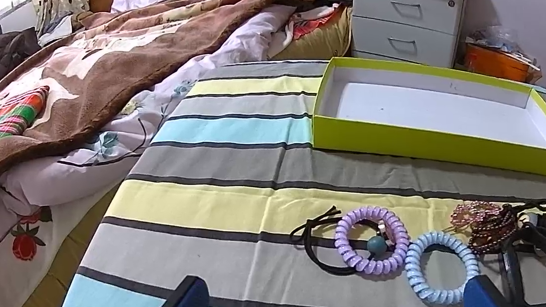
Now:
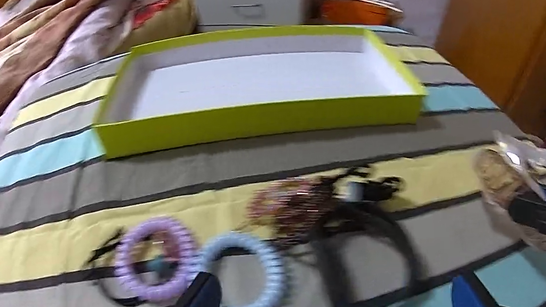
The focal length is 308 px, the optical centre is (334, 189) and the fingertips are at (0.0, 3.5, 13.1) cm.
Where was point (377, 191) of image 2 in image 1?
out of view
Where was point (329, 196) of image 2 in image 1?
[515, 220]
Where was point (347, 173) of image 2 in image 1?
[529, 206]
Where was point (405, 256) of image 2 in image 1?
out of view
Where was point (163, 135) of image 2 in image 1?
[372, 140]
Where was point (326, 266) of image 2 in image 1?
[510, 274]
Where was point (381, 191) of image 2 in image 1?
out of view
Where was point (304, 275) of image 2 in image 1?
[491, 277]
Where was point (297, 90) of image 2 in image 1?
[480, 131]
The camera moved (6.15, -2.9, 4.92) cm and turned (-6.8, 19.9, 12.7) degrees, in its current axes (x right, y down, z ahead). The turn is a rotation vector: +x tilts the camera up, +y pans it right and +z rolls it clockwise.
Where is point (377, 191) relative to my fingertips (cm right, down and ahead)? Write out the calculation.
Match in image 1: out of view, so can't triangulate
Estimated depth ≈ 19.1 cm
Right of the camera = (x - centre x) * depth / focal length = (377 - 334) * 19.1 / 308 = 2.7 cm
Down from the camera = (y - centre y) * depth / focal length = (191 - 189) * 19.1 / 308 = 0.1 cm
Offset = (right, down, depth) - fingertips = (2.7, 0.1, 19.1) - (0.0, 3.5, 13.1) = (2.7, -3.4, 6.0) cm
Is that point where the fingertips would close? no
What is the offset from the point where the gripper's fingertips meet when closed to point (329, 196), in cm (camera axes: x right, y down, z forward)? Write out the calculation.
Match in image 1: (515, 220)
Lens distortion: too large to triangulate
Estimated depth ≈ 18.7 cm
Right of the camera = (x - centre x) * depth / focal length = (329 - 334) * 18.7 / 308 = -0.3 cm
Down from the camera = (y - centre y) * depth / focal length = (196 - 189) * 18.7 / 308 = 0.4 cm
Offset = (right, down, depth) - fingertips = (-0.3, 0.4, 18.7) - (0.0, 3.5, 13.1) = (-0.3, -3.1, 5.6) cm
Is that point where the fingertips would close? no
